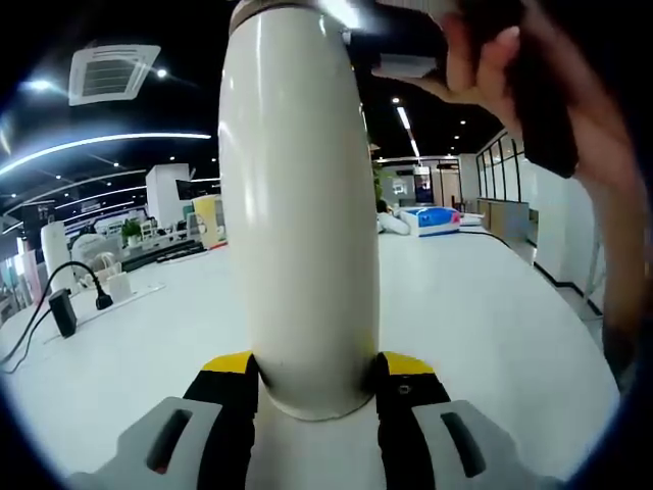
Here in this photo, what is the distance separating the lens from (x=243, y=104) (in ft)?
0.204

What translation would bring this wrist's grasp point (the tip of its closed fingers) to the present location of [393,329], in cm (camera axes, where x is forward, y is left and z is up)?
(2.4, -5.1, -0.9)

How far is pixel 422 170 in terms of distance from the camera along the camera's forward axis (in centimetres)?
492.0

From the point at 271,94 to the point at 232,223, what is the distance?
0.164ft

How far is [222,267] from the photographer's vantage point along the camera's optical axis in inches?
15.56

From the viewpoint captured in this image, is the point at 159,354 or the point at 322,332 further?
the point at 159,354

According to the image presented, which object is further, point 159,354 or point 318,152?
point 159,354

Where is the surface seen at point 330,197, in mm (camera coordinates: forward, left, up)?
(68, -1, 17)

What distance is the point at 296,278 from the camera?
70mm

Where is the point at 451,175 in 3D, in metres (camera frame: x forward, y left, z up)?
(4.841, -3.303, 2.000)

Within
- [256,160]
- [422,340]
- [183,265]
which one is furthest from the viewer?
[183,265]

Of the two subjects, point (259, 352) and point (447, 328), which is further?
point (447, 328)

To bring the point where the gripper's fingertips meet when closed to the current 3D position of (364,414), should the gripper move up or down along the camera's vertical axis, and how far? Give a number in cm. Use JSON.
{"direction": "down", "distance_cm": 2.9}

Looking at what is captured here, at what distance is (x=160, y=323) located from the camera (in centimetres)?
18.4

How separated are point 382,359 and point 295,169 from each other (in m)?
0.089

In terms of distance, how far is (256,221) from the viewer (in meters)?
0.068

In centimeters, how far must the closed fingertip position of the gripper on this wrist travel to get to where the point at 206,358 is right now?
9.7

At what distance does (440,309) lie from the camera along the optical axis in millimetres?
160

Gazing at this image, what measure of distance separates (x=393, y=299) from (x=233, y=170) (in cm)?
17.5

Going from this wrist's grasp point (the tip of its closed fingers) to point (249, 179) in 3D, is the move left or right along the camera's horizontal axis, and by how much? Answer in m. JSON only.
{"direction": "left", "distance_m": 0.024}

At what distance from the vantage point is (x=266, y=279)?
0.234ft

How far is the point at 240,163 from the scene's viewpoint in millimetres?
66

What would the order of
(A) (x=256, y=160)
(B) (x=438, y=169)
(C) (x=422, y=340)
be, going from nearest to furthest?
(A) (x=256, y=160), (C) (x=422, y=340), (B) (x=438, y=169)

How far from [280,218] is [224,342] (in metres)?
0.142

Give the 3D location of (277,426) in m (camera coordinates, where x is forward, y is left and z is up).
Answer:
(0.078, 0.026, -0.088)

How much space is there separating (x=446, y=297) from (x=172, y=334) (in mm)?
271
